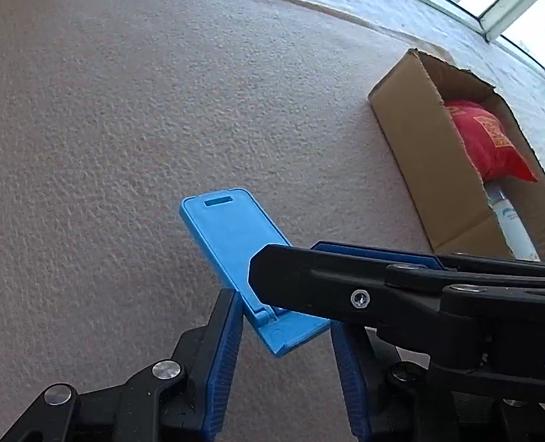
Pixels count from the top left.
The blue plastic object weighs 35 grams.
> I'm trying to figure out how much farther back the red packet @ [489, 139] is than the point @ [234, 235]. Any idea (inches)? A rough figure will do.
4 in
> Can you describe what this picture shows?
A black and blue gripper is at a flat blue plastic object with a slot near one end, over a greyish-brown textured surface, with an open cardboard box holding a red packet and another item nearby.
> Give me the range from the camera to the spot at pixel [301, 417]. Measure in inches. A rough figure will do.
6 in
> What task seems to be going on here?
The gripper seems to be picking up or putting down a flat blue plastic object.
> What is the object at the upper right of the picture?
It is an open cardboard box with a few things inside.
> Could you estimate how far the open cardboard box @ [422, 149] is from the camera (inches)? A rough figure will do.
10 in
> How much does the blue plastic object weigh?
35 grams
